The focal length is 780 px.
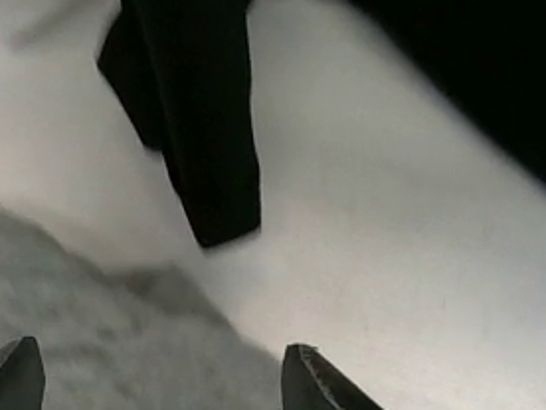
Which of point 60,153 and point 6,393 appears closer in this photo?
point 6,393

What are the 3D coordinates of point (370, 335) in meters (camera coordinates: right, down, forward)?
(0.046, 0.062, 0.370)

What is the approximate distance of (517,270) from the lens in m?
0.380

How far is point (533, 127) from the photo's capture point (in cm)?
38.0

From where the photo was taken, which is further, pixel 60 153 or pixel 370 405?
pixel 60 153

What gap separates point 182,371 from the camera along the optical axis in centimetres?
28.4

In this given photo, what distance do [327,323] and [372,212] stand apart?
60mm

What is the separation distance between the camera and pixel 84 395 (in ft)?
0.877

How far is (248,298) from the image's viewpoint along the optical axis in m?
0.377

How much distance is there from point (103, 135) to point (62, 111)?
27mm

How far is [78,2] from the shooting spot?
1.287 feet

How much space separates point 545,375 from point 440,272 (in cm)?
6.6

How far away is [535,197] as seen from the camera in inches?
15.42

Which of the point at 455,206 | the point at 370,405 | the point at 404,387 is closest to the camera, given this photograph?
the point at 370,405

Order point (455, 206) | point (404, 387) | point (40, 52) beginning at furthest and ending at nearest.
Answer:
point (40, 52) → point (455, 206) → point (404, 387)

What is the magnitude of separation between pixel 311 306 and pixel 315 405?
26.4 cm

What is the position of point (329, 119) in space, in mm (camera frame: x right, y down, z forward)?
(28, -43, 407)

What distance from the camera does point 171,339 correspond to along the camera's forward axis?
0.942 feet

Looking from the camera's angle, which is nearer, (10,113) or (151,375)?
(151,375)

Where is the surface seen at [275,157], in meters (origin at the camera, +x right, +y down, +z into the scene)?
(0.001, -0.023, 0.401)

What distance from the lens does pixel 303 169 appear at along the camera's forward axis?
398 millimetres

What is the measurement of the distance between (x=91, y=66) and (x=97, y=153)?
0.051 metres

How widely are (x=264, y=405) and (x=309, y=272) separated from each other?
0.099 meters
